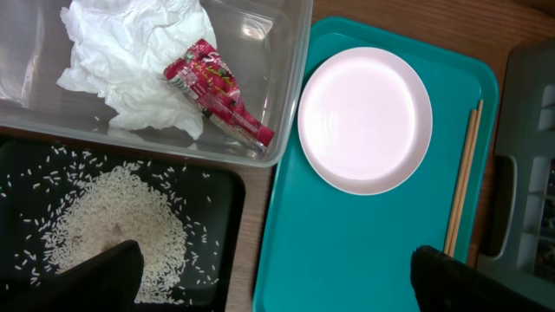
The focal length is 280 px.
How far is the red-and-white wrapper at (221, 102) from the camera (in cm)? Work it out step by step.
Real span ≈ 4.5 cm
Edge pixels: (207, 117), (238, 86)
Apparent span = √((238 - 207)² + (117 - 86)²) = 44 px
Distance = focal length · real span / apparent span = 280 · 4.5 / 44 = 28.6 cm
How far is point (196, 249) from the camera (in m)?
0.340
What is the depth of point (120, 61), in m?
0.289
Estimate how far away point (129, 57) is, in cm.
29.0
